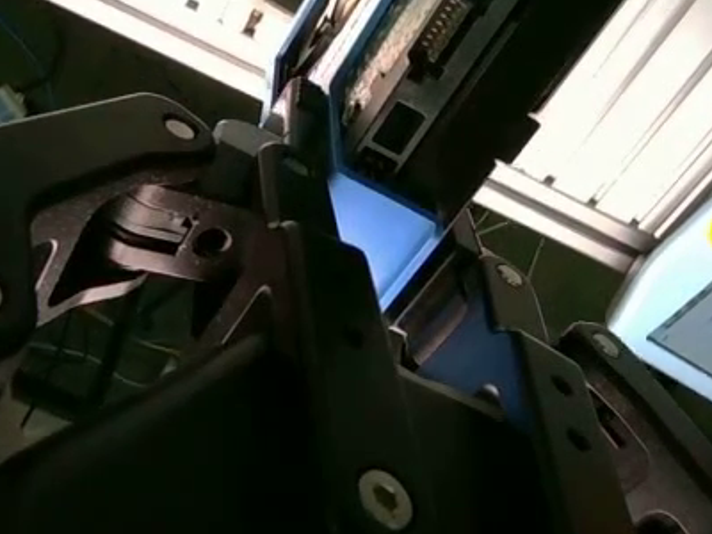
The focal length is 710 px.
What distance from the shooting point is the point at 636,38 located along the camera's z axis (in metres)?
0.460

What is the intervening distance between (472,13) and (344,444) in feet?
0.262

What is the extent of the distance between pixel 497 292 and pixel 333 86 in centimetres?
5.9

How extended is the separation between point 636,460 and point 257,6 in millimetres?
385

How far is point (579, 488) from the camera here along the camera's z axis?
0.085 meters

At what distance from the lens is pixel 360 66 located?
0.482 feet

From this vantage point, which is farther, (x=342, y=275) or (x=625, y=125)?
(x=625, y=125)

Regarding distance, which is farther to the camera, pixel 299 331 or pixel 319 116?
pixel 319 116

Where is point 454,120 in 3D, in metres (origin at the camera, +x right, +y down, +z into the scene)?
(0.018, -0.027, 0.127)

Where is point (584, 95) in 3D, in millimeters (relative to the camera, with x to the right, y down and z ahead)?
(155, -118, 482)

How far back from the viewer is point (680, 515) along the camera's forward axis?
10.5cm

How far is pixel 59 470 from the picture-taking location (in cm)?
6.1

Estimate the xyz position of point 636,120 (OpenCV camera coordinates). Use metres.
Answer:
(0.194, -0.103, 0.494)

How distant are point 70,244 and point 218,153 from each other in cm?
3.1

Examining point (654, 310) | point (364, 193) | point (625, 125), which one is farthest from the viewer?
point (654, 310)

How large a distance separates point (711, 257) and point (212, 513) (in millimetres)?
527

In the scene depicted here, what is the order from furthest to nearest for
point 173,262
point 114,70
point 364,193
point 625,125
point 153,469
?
point 114,70 → point 625,125 → point 364,193 → point 173,262 → point 153,469

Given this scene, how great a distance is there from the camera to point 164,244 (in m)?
0.107

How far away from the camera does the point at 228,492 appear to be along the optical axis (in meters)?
0.068

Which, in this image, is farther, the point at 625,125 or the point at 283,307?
the point at 625,125

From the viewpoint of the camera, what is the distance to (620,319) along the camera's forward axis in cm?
55.0

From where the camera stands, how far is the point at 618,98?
0.484 m

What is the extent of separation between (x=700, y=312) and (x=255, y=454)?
54.7 cm
